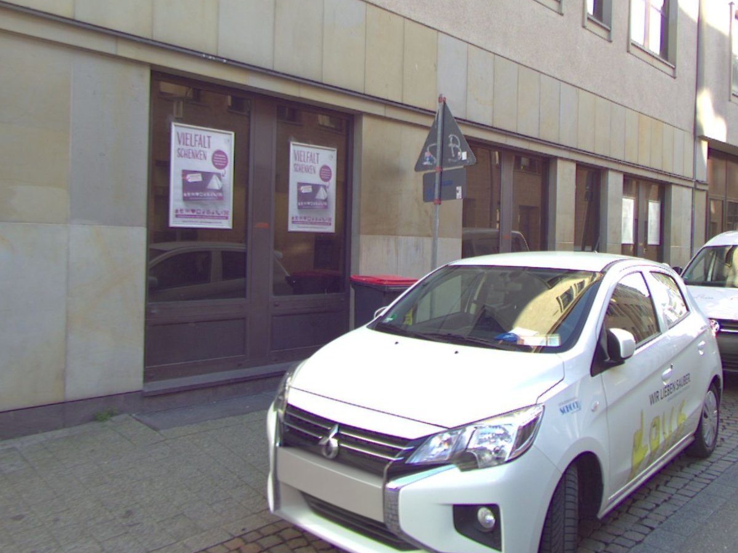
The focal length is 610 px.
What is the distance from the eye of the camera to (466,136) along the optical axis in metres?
6.64

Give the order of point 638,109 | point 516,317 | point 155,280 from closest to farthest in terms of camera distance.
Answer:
point 516,317 → point 155,280 → point 638,109

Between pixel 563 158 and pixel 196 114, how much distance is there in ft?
20.5

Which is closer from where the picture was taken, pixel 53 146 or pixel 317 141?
pixel 53 146

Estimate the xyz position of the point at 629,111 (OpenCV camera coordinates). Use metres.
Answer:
(4.72, -2.89, 11.13)

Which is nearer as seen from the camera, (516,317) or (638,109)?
(516,317)

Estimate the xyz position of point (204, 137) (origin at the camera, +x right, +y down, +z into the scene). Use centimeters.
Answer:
(-148, -120, 536)

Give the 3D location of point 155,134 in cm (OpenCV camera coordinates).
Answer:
(-181, -116, 505)

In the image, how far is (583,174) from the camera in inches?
410

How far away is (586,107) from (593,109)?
246mm

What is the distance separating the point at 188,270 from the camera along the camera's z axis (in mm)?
5745

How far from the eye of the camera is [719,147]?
15.7 m

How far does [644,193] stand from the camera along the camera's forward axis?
12.2 meters

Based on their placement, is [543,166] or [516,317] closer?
[516,317]

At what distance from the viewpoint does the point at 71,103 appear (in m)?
4.42

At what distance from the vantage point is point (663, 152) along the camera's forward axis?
12.3m

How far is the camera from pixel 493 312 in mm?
4871

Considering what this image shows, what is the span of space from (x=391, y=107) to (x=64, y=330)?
13.3 feet

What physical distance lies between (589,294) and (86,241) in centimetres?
358

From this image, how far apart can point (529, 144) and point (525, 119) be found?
0.34 m

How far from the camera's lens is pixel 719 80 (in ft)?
46.3

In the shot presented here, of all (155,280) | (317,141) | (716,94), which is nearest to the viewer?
(155,280)

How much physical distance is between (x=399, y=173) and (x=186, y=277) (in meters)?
2.69
